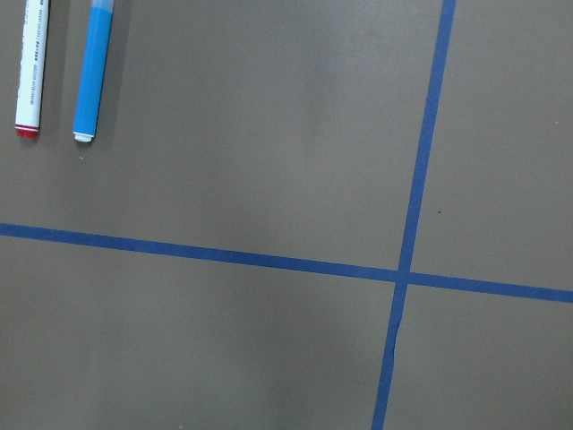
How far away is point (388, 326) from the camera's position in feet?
1.129

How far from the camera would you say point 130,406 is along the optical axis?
1.152 feet

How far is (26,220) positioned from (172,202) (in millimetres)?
119

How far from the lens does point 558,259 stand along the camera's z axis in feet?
1.110

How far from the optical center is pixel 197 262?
337 millimetres

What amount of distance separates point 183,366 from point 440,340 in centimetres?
21.7

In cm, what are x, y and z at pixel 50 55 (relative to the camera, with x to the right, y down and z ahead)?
(-18.3, -12.2, 31.9)

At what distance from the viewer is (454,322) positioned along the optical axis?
34.4 cm

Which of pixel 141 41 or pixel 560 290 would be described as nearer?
pixel 141 41

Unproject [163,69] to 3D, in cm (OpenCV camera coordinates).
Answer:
(-9.6, -11.2, 32.1)

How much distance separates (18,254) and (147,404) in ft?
0.538

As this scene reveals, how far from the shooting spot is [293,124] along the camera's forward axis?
0.326 meters

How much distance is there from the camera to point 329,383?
349 mm

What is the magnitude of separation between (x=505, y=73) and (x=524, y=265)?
0.155m

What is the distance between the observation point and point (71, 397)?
0.350 metres

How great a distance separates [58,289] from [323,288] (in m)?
0.218

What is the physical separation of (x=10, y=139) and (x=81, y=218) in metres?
0.082

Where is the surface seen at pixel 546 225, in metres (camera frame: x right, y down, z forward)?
(0.211, 0.010, 0.335)

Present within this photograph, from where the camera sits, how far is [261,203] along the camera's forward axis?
33.2 centimetres
